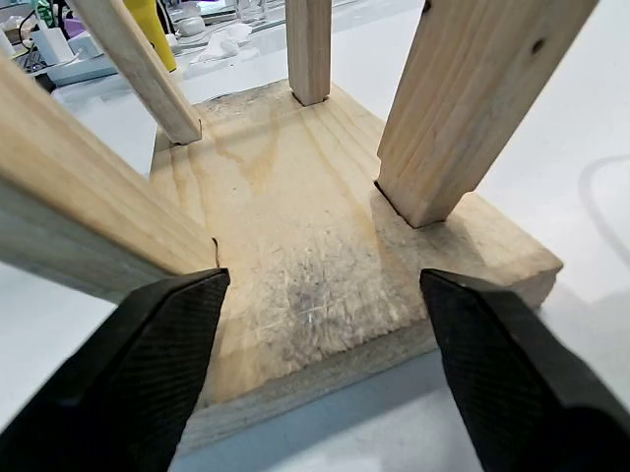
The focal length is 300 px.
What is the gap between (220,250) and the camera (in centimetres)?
14.0

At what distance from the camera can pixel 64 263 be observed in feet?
0.245

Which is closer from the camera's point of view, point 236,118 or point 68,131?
point 68,131

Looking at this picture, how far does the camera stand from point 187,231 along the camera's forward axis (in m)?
0.109

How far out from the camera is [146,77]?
0.609ft

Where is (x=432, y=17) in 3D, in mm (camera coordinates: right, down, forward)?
(35, -76, 95)

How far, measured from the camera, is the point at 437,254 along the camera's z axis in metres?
0.119

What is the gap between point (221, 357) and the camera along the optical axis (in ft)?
0.329

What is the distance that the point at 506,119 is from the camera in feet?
0.310

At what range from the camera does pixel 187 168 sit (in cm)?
20.3

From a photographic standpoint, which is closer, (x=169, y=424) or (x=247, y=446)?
(x=169, y=424)

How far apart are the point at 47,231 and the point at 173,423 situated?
0.052 m

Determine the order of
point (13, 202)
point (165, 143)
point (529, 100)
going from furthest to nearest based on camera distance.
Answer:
point (165, 143) > point (529, 100) > point (13, 202)

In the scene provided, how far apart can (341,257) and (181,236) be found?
61mm

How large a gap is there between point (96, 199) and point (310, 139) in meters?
0.154

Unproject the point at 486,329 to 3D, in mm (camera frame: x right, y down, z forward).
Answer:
(35, 16, 63)

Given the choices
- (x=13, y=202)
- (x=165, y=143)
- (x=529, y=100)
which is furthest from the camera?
(x=165, y=143)

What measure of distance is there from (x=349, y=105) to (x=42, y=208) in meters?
0.216

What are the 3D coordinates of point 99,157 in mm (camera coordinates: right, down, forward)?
(-64, -29, 87)

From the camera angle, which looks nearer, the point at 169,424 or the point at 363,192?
the point at 169,424

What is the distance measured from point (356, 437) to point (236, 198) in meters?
0.131

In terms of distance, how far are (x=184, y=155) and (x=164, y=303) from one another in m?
0.183

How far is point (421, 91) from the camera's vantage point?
0.107m
